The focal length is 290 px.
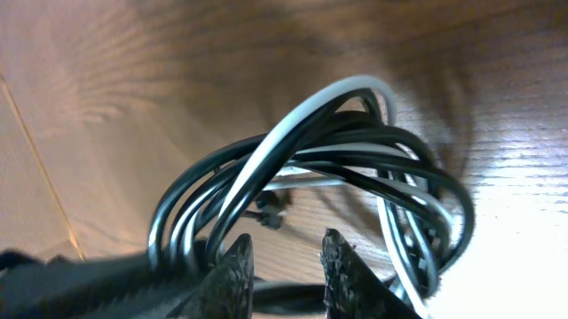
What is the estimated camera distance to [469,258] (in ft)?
0.447

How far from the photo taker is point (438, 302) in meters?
0.153

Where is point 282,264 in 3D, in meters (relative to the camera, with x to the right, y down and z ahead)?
(0.001, 0.084, 0.226)

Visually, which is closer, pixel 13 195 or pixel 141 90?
pixel 141 90

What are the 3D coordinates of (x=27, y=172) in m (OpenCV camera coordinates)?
(-0.571, 0.032, 0.639)

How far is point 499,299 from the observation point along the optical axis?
134 millimetres

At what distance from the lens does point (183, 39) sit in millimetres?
209

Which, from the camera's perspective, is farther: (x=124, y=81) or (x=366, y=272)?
(x=124, y=81)

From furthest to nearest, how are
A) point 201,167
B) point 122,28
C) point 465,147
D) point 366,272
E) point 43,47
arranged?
1. point 43,47
2. point 122,28
3. point 465,147
4. point 201,167
5. point 366,272

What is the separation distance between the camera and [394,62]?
0.128 meters

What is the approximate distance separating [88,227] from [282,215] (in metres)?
0.551

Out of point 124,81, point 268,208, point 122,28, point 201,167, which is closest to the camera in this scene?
point 201,167

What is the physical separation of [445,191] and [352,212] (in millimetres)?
52

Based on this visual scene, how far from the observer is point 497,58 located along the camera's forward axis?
0.106m

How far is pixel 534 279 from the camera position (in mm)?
122

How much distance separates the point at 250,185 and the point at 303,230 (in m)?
0.122

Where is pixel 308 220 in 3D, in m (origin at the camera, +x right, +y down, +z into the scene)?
(0.018, 0.041, 0.193)

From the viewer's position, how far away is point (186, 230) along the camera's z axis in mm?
97

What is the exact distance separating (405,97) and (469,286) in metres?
0.098

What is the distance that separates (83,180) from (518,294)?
571 millimetres

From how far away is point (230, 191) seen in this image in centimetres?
9.1

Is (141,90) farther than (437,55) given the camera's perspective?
Yes

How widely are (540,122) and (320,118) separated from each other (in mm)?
84
